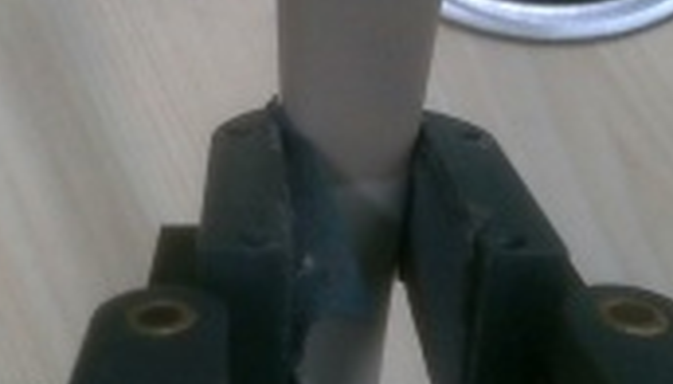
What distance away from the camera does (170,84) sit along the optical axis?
0.676ft

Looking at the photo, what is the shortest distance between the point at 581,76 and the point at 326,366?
147 mm

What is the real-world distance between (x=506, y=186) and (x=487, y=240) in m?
0.012

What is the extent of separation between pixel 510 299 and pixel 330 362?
31 mm

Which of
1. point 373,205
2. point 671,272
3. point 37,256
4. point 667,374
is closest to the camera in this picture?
point 667,374

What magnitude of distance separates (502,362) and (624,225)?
0.149 meters

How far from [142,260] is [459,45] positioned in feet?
0.316

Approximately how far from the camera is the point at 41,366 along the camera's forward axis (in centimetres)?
18.8

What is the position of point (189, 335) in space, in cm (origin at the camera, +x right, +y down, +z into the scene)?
(-1.2, 1.1, 6.9)

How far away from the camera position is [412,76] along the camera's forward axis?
85mm

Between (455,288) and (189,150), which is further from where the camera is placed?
(189,150)

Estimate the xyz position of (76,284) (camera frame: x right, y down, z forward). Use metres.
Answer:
(-0.060, 0.021, 0.193)

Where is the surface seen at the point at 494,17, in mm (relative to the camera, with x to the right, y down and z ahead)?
(40, -45, 220)

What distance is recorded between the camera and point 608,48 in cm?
22.6

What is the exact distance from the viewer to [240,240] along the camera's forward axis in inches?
3.01

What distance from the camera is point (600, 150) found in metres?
0.219

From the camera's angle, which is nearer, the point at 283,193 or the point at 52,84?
the point at 283,193

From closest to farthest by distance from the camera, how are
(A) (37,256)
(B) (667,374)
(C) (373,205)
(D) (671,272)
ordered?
(B) (667,374)
(C) (373,205)
(A) (37,256)
(D) (671,272)

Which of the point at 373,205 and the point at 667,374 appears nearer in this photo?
the point at 667,374

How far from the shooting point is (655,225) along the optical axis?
21.7 cm

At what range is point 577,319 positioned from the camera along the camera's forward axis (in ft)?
0.238

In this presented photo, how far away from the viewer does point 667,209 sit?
219mm
